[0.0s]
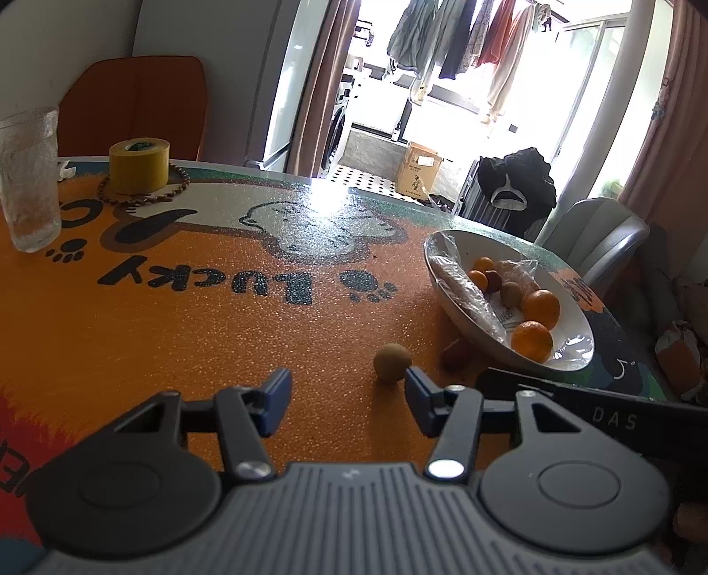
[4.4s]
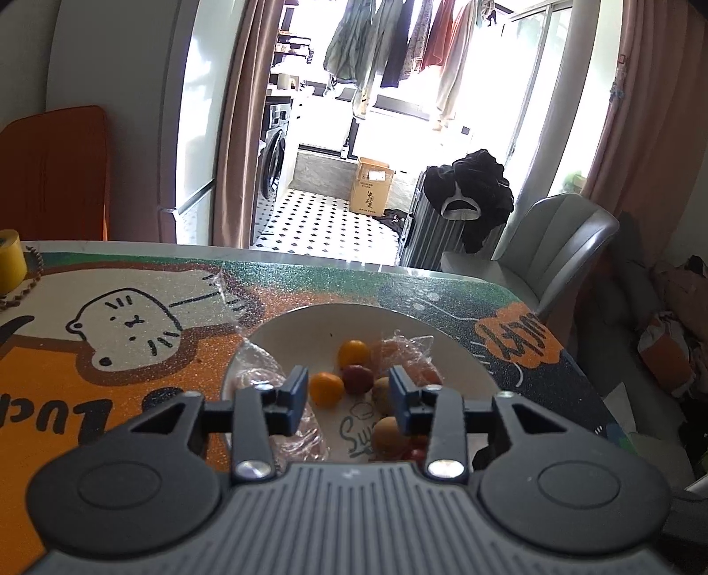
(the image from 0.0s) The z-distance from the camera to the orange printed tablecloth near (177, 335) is eight inches.
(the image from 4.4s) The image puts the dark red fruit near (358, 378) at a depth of nine inches.
